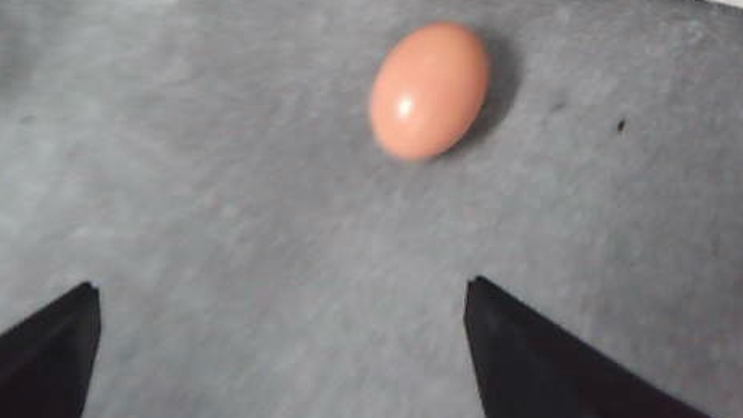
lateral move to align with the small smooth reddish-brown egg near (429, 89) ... 57 mm to the right.
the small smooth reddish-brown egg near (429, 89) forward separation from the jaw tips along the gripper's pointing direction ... 165 mm.
